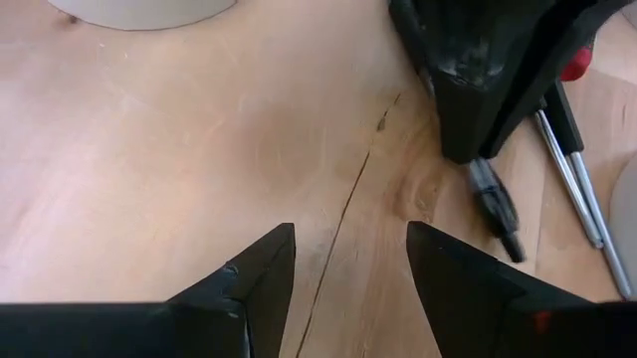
<question>Which way is the thin silver rod @ (593, 235), left or right of the gripper jaws?</question>
<answer>right</answer>
<question>Along the gripper's pointing direction, how far is the fingertip plane from the thin silver rod @ (593, 235) (m)? Digits only.</question>
<answer>0.019</answer>
